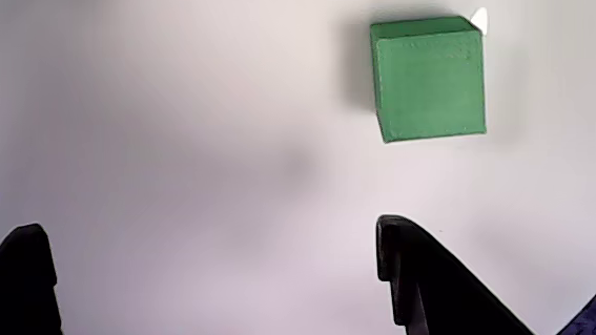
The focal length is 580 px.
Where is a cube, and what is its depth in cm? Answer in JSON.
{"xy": [429, 61], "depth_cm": 11.6}
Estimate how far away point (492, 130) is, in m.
0.134
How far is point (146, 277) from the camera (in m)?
0.145
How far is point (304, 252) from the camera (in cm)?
14.2
